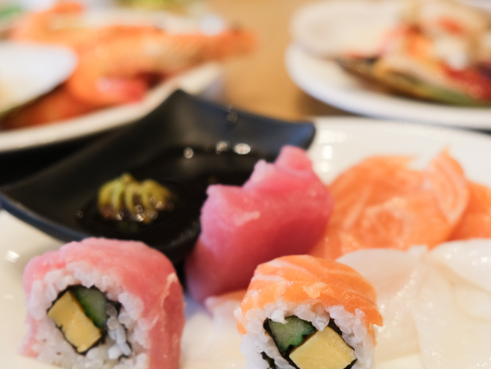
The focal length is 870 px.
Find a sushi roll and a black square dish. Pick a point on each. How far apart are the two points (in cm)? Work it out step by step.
Sushi roll: at (104, 311), depth ≈ 23.5 cm
Black square dish: at (160, 157), depth ≈ 30.6 cm
Offset in the image plane ≈ 4.6 cm
Depth offset = 30.6 - 23.5 = 7.1 cm
Distance = sqrt(offset in the image plane^2 + depth offset^2) = sqrt(4.6^2 + 7.1^2) = 8.5 cm
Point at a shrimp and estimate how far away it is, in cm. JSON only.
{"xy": [145, 58], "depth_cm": 38.9}
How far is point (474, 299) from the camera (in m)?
0.248
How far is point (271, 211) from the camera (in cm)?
25.5
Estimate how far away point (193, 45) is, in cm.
39.4
